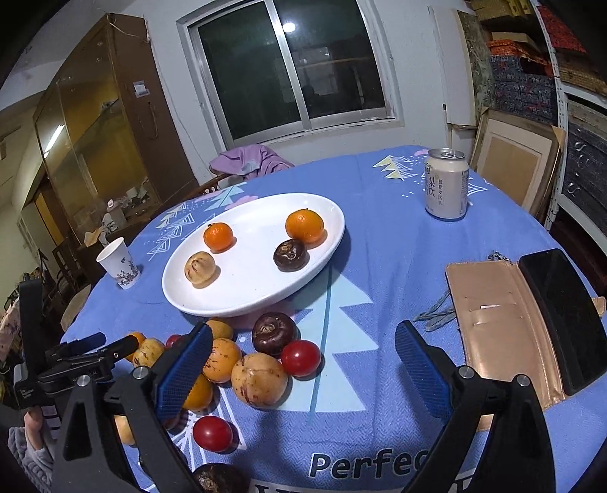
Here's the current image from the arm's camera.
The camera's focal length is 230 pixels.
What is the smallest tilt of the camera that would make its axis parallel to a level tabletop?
34°.
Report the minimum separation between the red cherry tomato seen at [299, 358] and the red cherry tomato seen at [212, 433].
6.2 centimeters.
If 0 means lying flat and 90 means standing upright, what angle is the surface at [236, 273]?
1°.
